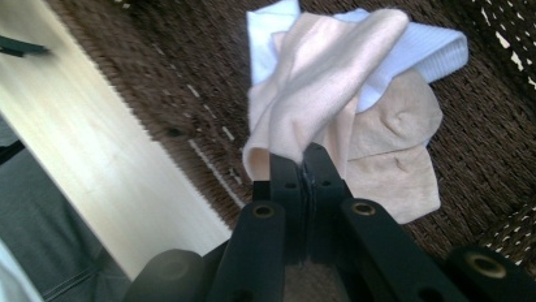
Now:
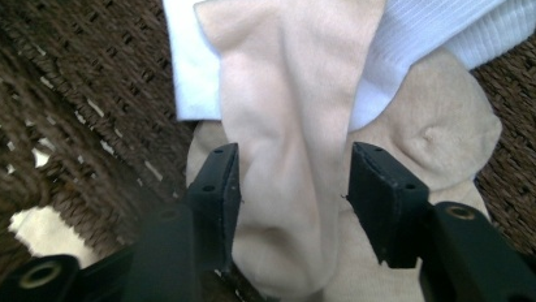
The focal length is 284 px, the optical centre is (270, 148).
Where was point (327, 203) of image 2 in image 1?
[341, 150]
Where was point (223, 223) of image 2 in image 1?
on the gripper
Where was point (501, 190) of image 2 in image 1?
[446, 157]
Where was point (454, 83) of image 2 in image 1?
[417, 89]
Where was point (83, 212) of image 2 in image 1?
[208, 144]
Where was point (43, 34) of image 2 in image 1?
[166, 42]
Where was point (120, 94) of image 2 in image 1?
[212, 82]
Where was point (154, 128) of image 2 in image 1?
[232, 105]
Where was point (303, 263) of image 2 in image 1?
hidden
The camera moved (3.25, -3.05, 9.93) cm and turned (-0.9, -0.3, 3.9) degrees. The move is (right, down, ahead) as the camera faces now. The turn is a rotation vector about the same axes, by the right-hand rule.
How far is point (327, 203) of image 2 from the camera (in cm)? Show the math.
Match in image 1: (341, 150)
Lens distortion: small
With the camera's turn undone = (341, 150) rotated by (0.9, 0.3, -3.9) degrees = (342, 141)
Parallax in y = 141 - 203 = -62 px
Pixels from centre = 141 - 148 = -7 px
Depth = (focal length × move down - pixels from centre × move ahead) / parallax = (284 × (-3.05) - (-7) × 9.93) / (-62) = (-866.2 - (-69.51)) / (-62) = -796.69 / (-62) = 12.8 cm
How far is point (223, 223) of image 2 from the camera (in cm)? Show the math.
Match in image 1: it moves with the camera, so can't triangulate
Depth ≈ 7.3 cm
